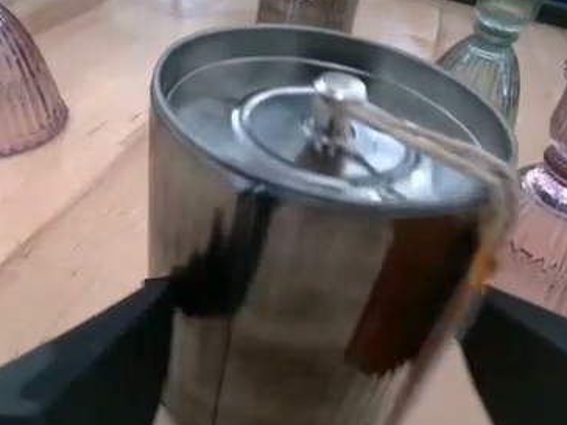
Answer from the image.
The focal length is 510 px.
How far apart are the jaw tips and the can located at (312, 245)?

Distance from the claw tips to the can located at (312, 245) is estimated at 1.1 inches.

